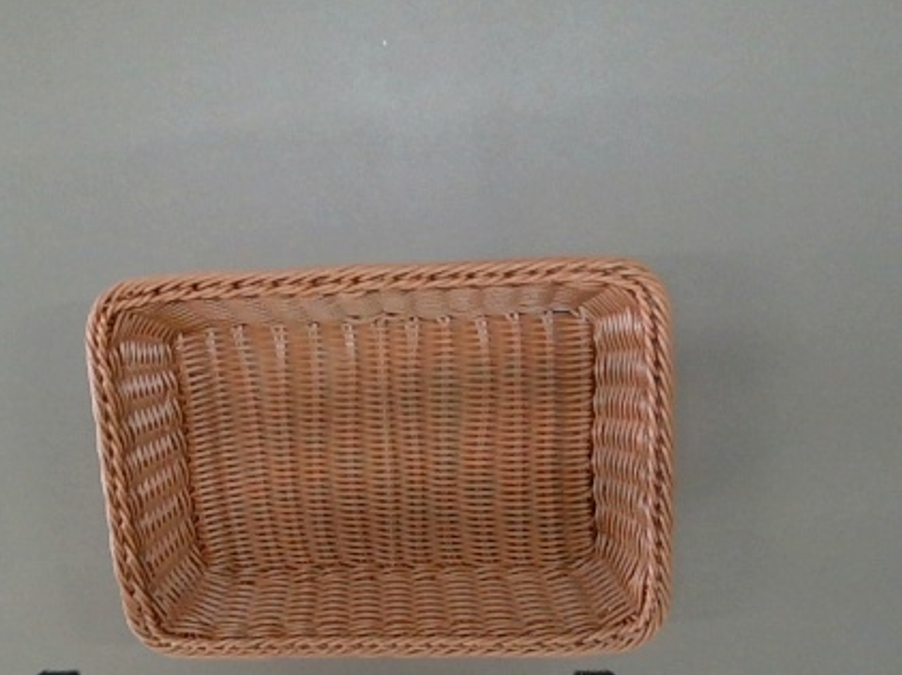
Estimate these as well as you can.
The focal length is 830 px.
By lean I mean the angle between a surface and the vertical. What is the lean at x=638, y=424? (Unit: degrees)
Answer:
21
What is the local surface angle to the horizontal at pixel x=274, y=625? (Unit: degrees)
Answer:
68
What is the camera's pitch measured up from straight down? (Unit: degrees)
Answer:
8
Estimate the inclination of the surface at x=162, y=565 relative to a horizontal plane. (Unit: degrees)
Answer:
63
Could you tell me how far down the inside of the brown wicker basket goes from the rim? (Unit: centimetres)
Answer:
5.6
